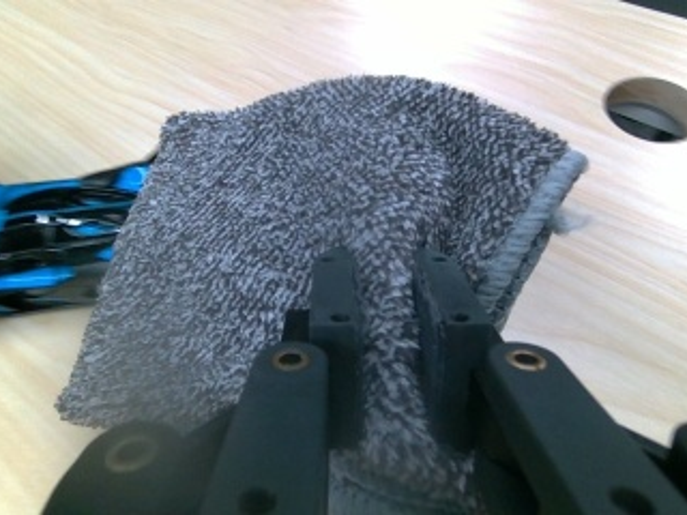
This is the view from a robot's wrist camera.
<question>How far away does point <462, 337> sit from the point where this was shot, in cm? Just the number.</question>
<answer>7.4</answer>
<question>What's the depth to point <269, 69>, in cm? Just the number.</question>
<answer>29.5</answer>
<question>What's the camera's distance to point <619, 177>, in cm? Just the number.</question>
<answer>23.4</answer>
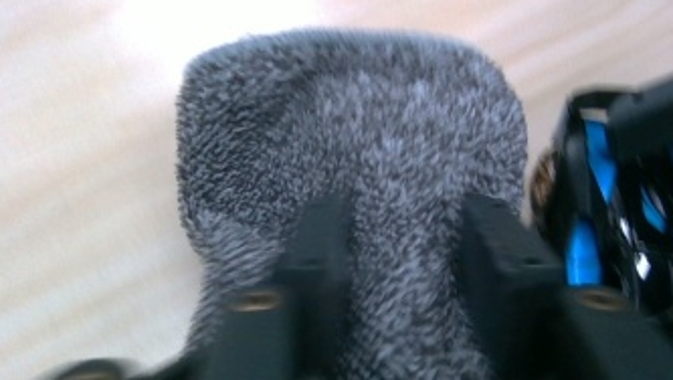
<question>How far away does point <186, 201> sit from the point where this was shot, in cm? Just the number.</question>
<answer>10.2</answer>
<question>What's the depth to point <211, 184>, in cm? Just the number.</question>
<answer>10.0</answer>
<question>What's the camera's distance to point <89, 166>, in cm? Just the number.</question>
<answer>15.4</answer>
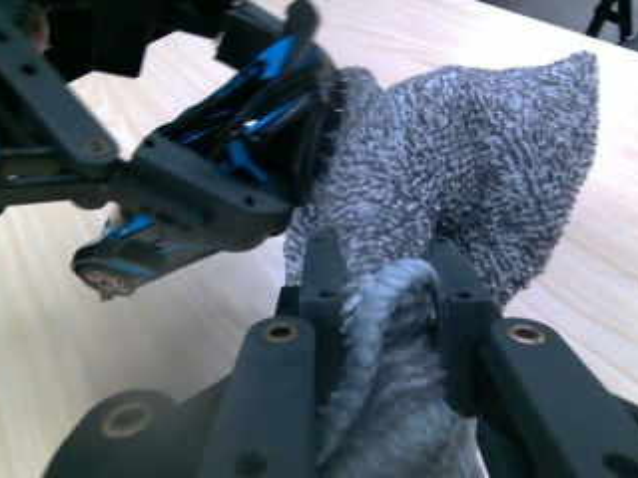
<question>How far away does point <563, 253> sit from the point where this was shot, in cm? Just the number.</question>
<answer>23.4</answer>
<question>What's the depth to point <266, 283>, in cm? Just the number.</question>
<answer>25.8</answer>
<question>What's the camera's distance to point <46, 170>, in cm? Just the number.</question>
<answer>9.9</answer>
